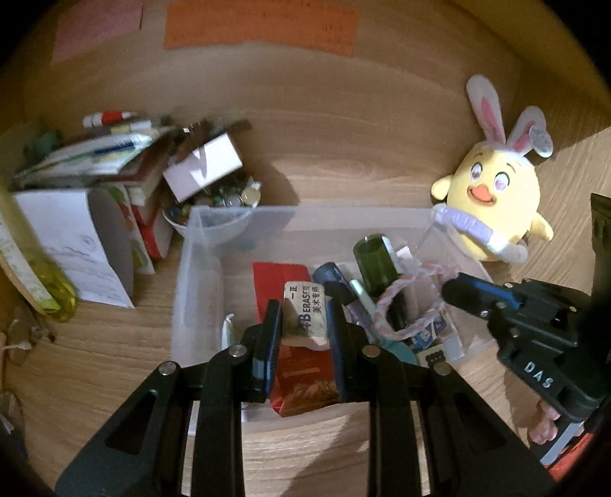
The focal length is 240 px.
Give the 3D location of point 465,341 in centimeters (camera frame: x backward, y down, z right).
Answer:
(-18.9, 9.7, 16.7)

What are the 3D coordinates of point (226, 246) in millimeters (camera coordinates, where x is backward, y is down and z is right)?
(-213, -1, -75)

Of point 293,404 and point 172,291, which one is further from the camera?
point 172,291

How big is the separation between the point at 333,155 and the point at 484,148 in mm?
228

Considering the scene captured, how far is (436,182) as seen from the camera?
342 mm

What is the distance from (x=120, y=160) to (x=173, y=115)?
0.12 metres

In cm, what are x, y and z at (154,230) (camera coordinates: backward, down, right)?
(-19.3, -1.7, -14.6)

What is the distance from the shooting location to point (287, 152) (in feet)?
0.91

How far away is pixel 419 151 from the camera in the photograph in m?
0.30

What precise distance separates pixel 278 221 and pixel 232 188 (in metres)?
0.07

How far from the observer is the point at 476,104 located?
0.23m

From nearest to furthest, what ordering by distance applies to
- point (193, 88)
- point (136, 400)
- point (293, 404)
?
point (136, 400) < point (293, 404) < point (193, 88)

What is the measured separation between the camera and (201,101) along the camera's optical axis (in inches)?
8.07

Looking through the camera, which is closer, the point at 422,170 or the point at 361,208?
the point at 361,208

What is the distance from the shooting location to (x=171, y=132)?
0.643 ft

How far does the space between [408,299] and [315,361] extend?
0.354 ft

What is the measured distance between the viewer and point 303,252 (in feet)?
0.79

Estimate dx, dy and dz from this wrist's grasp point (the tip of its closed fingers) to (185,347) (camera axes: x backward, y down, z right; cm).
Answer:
(2.6, 1.8, -6.3)

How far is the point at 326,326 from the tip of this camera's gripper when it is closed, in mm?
17

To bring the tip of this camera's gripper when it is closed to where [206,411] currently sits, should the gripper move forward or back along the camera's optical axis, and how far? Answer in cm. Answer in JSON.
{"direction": "back", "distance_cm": 8.1}

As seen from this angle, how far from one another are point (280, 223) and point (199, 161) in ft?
0.31

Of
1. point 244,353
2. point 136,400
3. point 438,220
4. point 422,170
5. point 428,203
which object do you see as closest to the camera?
point 136,400

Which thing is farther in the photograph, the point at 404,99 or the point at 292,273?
the point at 404,99

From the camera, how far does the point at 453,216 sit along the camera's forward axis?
0.887 ft

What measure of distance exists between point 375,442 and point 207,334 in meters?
0.14

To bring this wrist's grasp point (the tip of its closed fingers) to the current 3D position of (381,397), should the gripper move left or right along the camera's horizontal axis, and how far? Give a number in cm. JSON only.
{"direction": "right", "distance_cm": 2.3}

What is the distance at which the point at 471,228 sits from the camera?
0.24 meters
